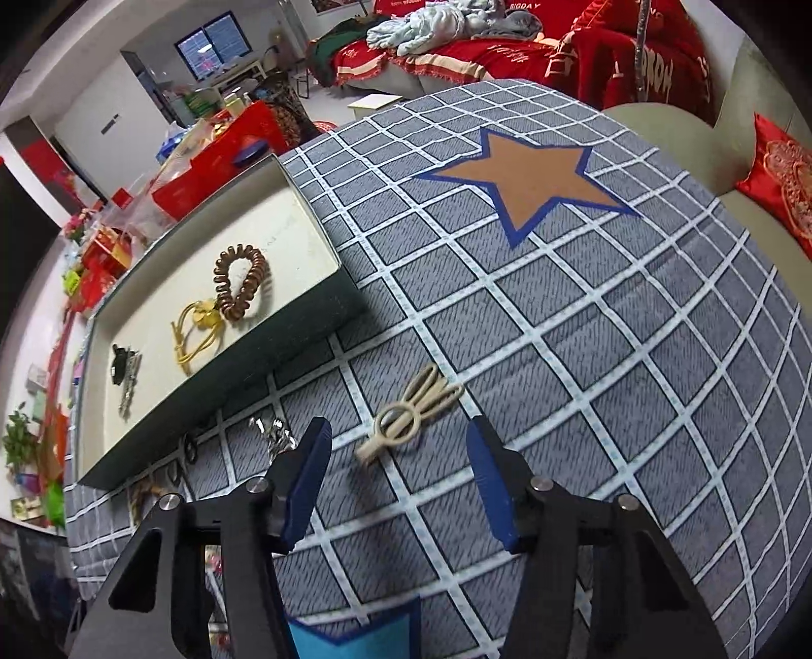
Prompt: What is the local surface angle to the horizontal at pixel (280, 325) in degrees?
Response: 90°

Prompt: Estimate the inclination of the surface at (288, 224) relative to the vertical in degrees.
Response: 89°

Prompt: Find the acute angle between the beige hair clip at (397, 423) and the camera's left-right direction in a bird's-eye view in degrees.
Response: 45°

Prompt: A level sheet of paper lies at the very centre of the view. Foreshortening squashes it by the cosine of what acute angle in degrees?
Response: 32°

